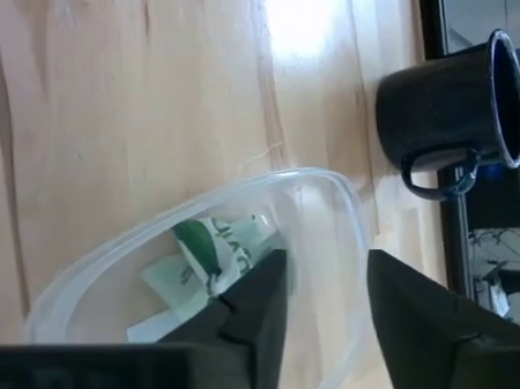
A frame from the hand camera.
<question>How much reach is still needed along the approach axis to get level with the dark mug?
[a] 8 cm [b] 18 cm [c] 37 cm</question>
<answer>[b]</answer>
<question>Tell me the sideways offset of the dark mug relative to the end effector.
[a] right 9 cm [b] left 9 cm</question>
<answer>[a]</answer>
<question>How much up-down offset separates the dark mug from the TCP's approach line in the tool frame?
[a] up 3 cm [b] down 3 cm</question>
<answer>[a]</answer>
